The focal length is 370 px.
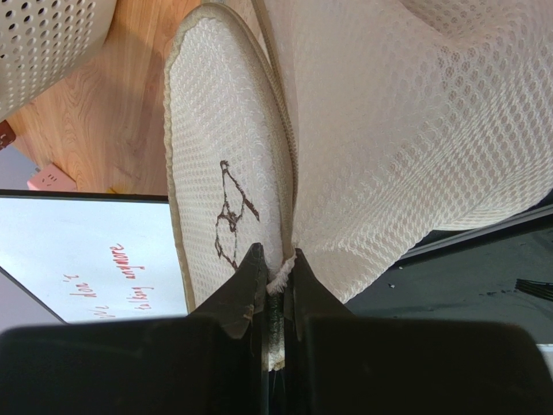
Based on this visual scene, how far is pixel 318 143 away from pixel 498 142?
7.6 centimetres

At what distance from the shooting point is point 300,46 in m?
0.142

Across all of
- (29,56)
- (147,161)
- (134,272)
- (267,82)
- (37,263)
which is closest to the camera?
(267,82)

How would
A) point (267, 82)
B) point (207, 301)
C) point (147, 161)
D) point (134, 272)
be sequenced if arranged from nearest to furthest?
point (207, 301), point (267, 82), point (134, 272), point (147, 161)

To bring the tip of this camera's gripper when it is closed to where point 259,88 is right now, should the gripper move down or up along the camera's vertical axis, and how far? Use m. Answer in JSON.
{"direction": "up", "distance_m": 0.058}

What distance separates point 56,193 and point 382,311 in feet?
1.165

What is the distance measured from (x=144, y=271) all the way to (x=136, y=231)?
0.103 m

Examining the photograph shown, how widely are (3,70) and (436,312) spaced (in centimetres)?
41.1

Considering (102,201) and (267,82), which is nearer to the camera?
(267,82)

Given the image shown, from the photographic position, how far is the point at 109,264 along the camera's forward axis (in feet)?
1.365

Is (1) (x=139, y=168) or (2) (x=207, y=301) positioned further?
(1) (x=139, y=168)

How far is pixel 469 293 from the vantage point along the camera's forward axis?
322 millimetres

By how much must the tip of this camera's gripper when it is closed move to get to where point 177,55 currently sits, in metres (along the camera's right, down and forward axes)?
(-0.049, -0.090, 0.029)

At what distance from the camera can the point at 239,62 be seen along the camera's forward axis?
0.132m

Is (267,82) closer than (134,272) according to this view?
Yes

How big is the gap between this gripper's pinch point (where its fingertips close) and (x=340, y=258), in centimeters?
2.7

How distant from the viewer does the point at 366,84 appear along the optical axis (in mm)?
139

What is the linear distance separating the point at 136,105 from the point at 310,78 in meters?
0.319

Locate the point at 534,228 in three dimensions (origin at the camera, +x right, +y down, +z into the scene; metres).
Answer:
(0.170, 0.014, 0.241)

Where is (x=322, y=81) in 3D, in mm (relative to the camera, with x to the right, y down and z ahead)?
(17, -48, 140)

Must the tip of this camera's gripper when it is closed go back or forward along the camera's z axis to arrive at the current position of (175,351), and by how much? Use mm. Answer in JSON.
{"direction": "back", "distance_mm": 117}

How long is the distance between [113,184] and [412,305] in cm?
50.4

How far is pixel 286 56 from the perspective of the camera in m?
0.140

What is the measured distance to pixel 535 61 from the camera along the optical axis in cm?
13.5

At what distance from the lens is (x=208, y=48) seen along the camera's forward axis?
0.148 meters

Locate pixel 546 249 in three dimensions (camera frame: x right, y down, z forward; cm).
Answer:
(18.3, 2.8, 24.6)

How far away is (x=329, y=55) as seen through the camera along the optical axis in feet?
0.466
